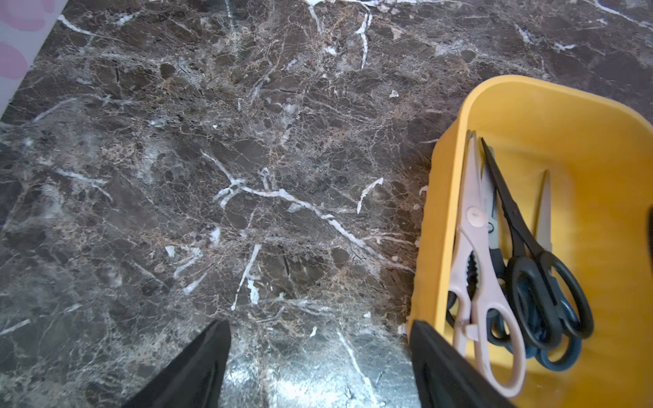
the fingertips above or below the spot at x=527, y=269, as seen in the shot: Below
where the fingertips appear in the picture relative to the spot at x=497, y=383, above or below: Above
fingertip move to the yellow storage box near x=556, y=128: Right 21.2 centimetres, then up 5.2 centimetres, then forward 14.8 centimetres
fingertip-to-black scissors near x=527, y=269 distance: 19.6 centimetres
